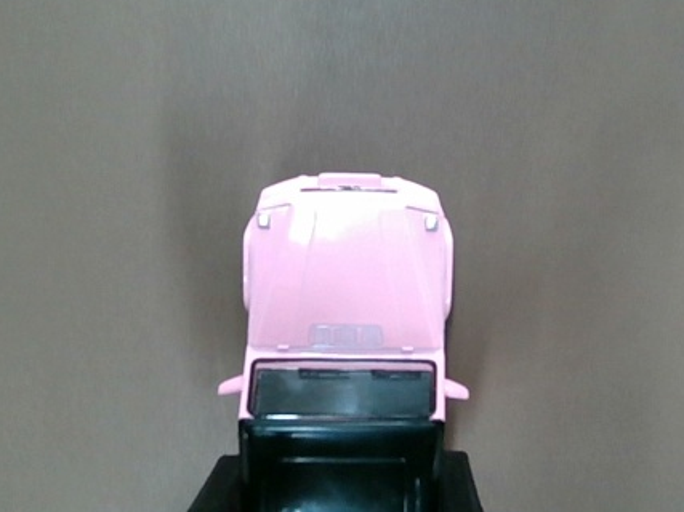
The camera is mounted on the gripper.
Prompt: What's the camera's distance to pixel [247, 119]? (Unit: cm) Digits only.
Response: 17.0

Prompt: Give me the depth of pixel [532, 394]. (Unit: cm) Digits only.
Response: 17.6

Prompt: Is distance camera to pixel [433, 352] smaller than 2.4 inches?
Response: No.

